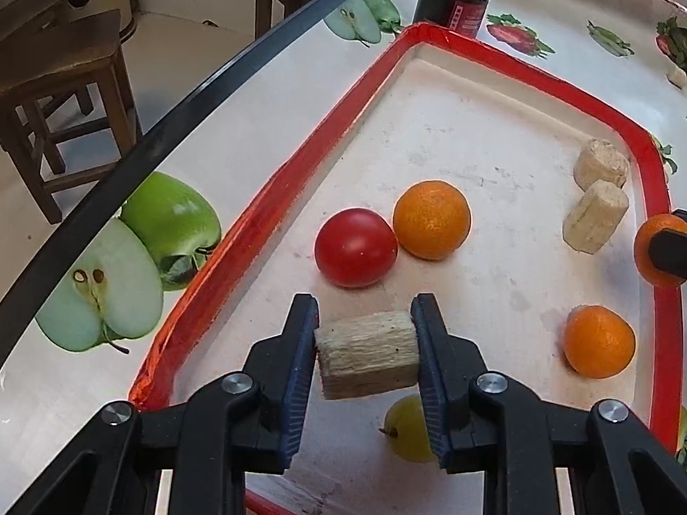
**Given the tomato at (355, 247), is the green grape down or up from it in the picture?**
Down

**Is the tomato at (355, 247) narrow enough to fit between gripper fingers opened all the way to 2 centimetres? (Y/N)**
N

